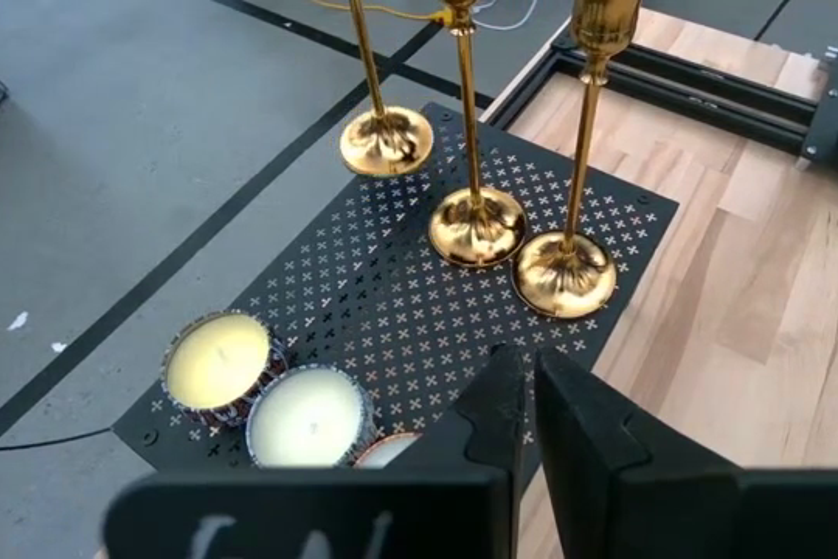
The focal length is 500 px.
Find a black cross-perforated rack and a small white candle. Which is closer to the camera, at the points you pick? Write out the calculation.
Black cross-perforated rack: at (382, 312), depth ≈ 32.0 cm
Small white candle: at (311, 416), depth ≈ 25.0 cm
Compare the depths: 25.0 < 32.0
Closer to the camera: small white candle
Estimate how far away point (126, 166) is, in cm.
172.8
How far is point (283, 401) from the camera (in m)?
0.256
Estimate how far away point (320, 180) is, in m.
1.666
